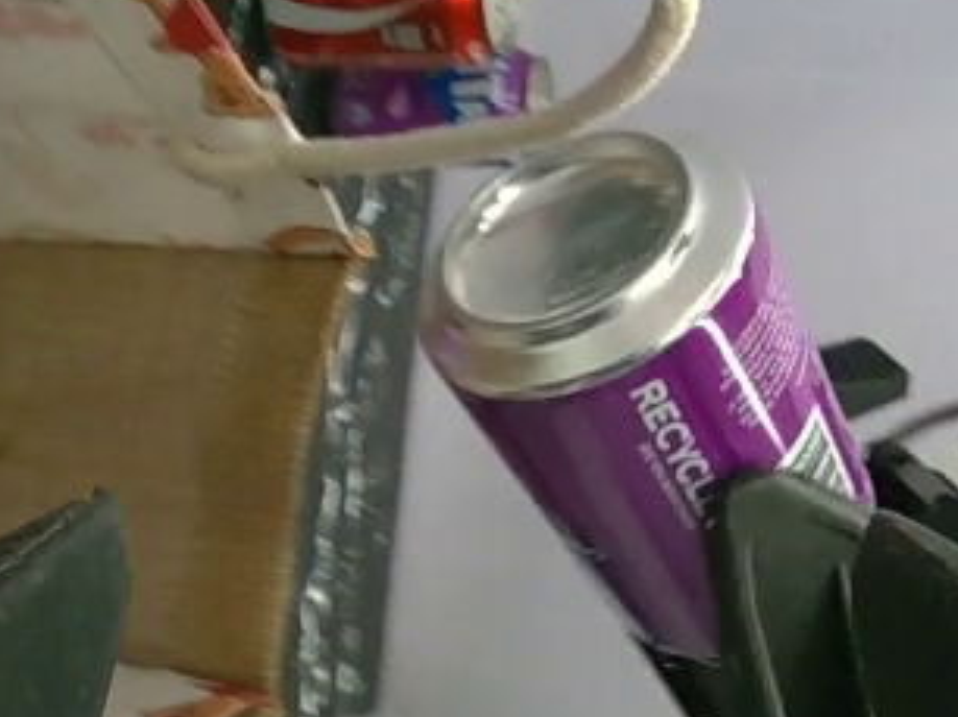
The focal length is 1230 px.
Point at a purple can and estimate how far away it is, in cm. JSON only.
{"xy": [615, 330], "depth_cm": 20.5}
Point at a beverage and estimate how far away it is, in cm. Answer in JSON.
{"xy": [377, 104], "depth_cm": 64.6}
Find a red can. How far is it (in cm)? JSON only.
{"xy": [405, 10], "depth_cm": 55.5}
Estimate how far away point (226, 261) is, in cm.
33.7
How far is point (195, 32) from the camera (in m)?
0.256
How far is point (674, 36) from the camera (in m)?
0.226
